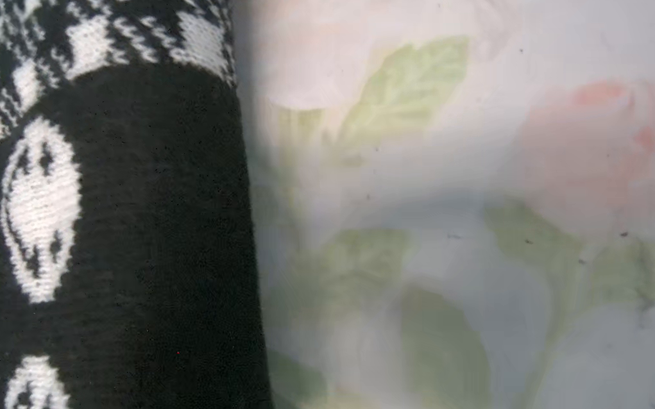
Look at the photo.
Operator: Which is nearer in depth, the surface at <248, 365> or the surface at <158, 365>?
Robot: The surface at <158, 365>
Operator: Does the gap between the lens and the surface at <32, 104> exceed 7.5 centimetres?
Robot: Yep
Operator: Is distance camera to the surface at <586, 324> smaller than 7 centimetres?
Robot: Nope
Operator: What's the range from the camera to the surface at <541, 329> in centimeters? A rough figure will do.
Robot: 15 centimetres
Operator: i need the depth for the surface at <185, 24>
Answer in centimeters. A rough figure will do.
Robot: 15 centimetres
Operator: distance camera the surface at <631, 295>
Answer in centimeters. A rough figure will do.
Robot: 15 centimetres
